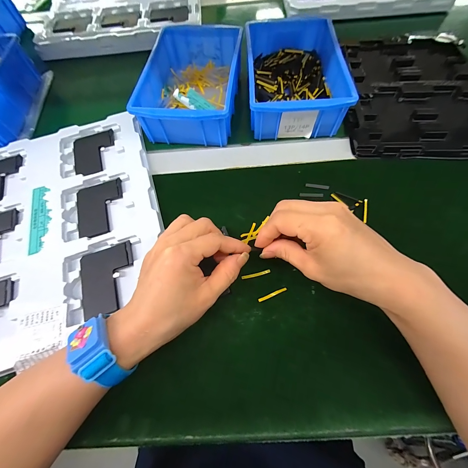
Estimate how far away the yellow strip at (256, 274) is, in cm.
26.1
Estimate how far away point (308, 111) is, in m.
0.328
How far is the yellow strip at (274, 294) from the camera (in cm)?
25.2
